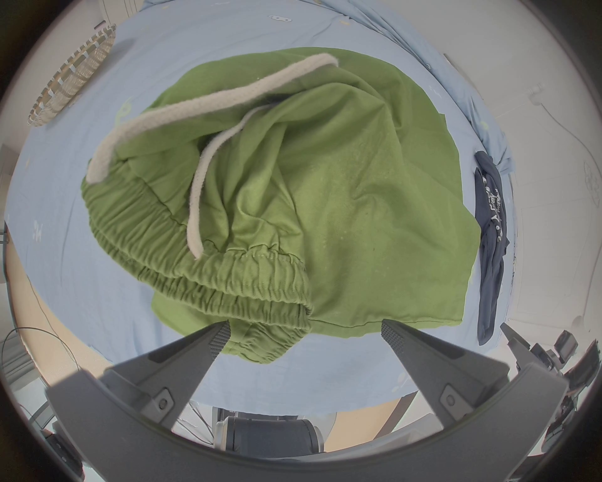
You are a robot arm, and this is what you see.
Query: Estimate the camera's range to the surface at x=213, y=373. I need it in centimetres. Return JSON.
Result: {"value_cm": 11.4}
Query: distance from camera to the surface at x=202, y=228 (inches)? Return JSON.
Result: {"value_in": 3.5}
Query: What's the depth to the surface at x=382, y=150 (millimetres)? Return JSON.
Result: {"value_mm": 118}
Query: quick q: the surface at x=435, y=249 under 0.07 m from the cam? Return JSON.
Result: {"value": false}
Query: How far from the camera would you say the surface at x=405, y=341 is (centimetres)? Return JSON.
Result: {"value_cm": 6.6}
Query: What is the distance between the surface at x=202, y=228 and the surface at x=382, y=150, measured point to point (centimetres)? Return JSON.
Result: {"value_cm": 14.9}
